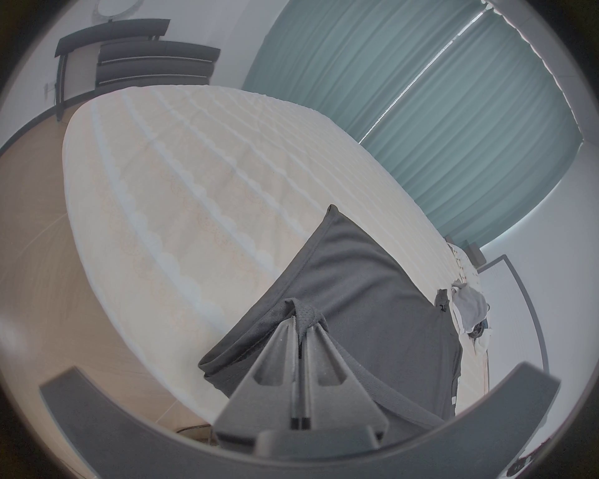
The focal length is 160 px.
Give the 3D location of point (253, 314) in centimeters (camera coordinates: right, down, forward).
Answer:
(-4.1, 6.9, 13.8)

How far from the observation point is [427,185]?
125.8 centimetres

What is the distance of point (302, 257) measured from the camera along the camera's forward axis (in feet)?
0.66

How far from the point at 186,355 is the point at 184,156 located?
0.796ft

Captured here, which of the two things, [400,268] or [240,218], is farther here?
[400,268]

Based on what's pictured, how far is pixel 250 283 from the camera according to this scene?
156 millimetres

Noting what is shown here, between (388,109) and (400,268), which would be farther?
(388,109)

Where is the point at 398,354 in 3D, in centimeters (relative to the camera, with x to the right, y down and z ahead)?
(15.3, 17.5, 19.0)

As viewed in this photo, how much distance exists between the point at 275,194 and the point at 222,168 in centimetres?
8.9

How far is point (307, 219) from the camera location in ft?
0.83

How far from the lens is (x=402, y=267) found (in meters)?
0.35

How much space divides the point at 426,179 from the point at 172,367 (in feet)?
6.14

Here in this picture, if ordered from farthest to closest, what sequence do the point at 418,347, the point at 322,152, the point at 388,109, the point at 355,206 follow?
the point at 388,109 → the point at 322,152 → the point at 355,206 → the point at 418,347

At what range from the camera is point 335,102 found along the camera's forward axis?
1.27 m

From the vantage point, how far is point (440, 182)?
1177 millimetres

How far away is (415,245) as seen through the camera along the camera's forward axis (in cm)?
50.4

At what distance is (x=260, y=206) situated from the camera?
215 millimetres

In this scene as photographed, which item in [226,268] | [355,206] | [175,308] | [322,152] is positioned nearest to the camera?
[175,308]

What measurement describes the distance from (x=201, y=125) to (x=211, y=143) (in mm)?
71

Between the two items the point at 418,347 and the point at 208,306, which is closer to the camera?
the point at 208,306

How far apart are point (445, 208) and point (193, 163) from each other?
1.96 m

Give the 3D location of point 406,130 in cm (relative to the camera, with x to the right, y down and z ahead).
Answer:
(96.4, -97.7, 111.6)

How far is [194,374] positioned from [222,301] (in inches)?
2.62
